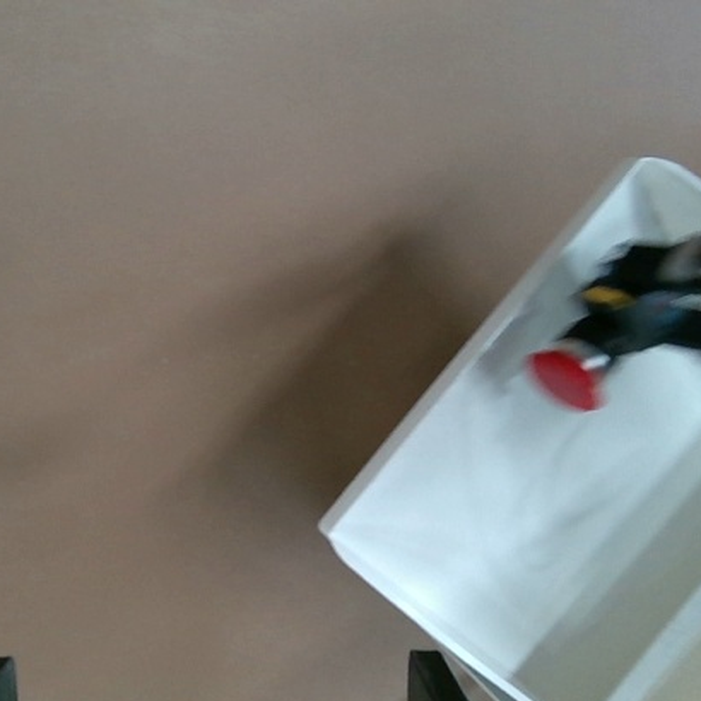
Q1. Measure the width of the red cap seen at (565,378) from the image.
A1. 4.1 cm

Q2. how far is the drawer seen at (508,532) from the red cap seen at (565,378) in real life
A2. 11.1 cm

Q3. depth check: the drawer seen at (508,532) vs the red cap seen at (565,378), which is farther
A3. the drawer

